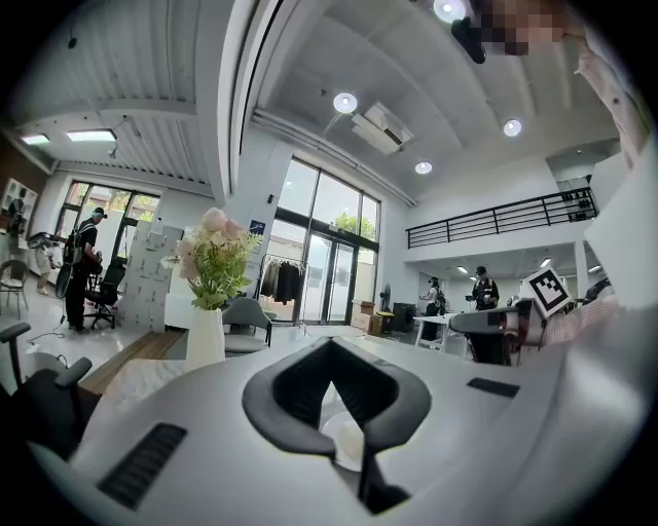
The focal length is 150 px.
| the spot at pixel 408,197 distance from lens | 17.1 ft |
| the vase @ 205,329 camera range | 0.7 ft |
| depth at the spot at pixel 325,239 | 13.9 ft |
| camera depth of the spot at pixel 402,204 | 18.7 ft |
| foreground pick, the spot at pixel 362,191 vs the spot at pixel 300,125 | the spot at pixel 300,125 |
